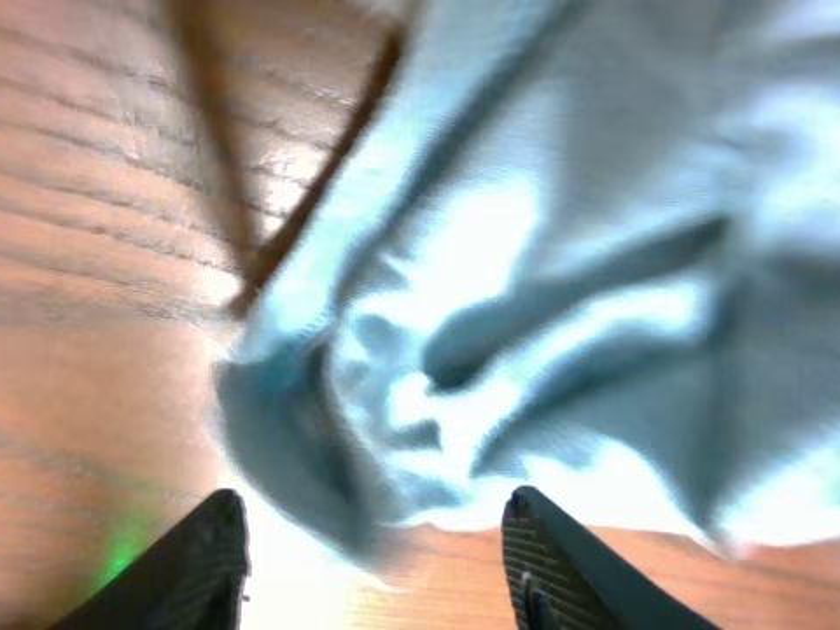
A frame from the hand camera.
[INFO] jaw alignment to the garment located at column 594, row 305: 1.7 in right, then 1.0 in up
[INFO] the garment located at column 594, row 305 ahead of fingertips along the gripper's pointing direction: 1.2 in
